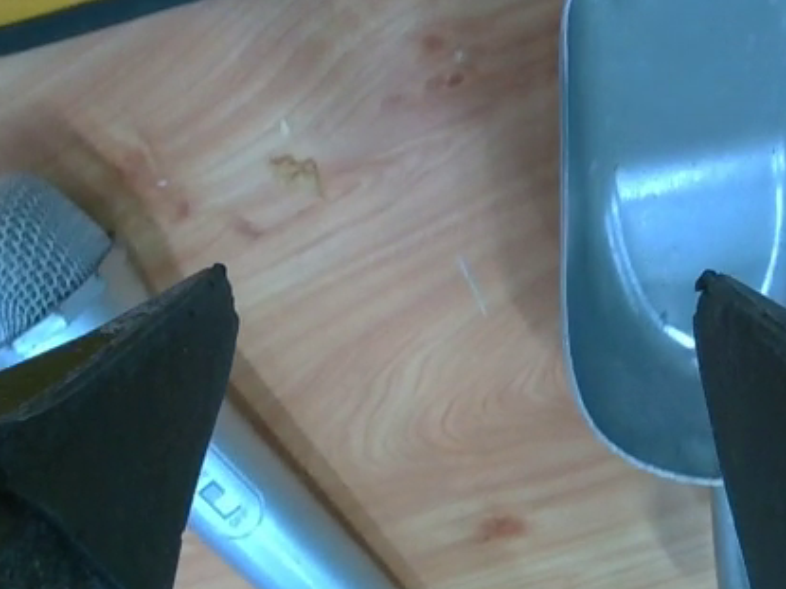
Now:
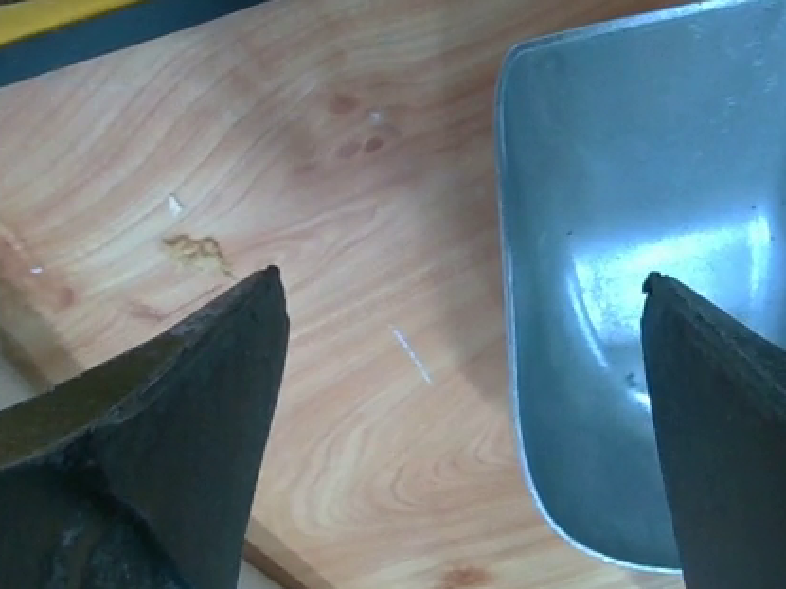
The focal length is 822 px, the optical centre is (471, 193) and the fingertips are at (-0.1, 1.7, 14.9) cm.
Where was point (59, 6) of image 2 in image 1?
out of view
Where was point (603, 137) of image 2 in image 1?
[647, 67]
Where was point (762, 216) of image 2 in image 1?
[781, 158]
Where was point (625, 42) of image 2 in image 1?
out of view
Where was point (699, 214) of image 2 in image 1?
[727, 154]
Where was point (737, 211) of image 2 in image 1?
[759, 151]
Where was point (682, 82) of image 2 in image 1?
[713, 15]
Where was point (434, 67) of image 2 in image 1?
[509, 13]
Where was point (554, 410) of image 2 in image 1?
[600, 342]
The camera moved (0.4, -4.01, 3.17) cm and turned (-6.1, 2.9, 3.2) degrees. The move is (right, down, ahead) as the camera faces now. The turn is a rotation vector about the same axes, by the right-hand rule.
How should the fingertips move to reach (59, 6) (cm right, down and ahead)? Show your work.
Same point in image 1: out of view, so can't triangulate
Estimated depth ≈ 14.3 cm
Right of the camera = (x - centre x) × depth / focal length = (59 - 471) × 14.3 / 822 = -7.2 cm
Down from the camera = (y - centre y) × depth / focal length = (6 - 193) × 14.3 / 822 = -3.3 cm
Offset = (right, down, depth) - fingertips = (-7.2, -3.3, 14.3) - (-0.1, 1.7, 14.9) = (-7.1, -5.0, -0.6) cm
Between the fingers? no
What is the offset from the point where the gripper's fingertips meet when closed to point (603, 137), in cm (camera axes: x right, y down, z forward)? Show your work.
Same point in image 1: (647, 67)
Lens distortion: small
With the camera's turn undone = (647, 67) rotated by (6.1, -2.9, -3.2) degrees = (598, -31)
Parallax in y = -31 - 137 = -168 px
Pixels from centre = -31 - 193 = -224 px
Depth = (focal length × move down - pixels from centre × move ahead) / parallax = (822 × (-4.01) - (-224) × 3.17) / (-168) = (-3296.22 - (-710.08)) / (-168) = -2586.14 / (-168) = 15.4 cm
Right of the camera = (x - centre x) × depth / focal length = (603 - 471) × 15.4 / 822 = 2.5 cm
Down from the camera = (y - centre y) × depth / focal length = (137 - 193) × 15.4 / 822 = -1.0 cm
Offset = (right, down, depth) - fingertips = (2.5, -1.0, 15.4) - (-0.1, 1.7, 14.9) = (2.6, -2.7, 0.5) cm
Between the fingers? no
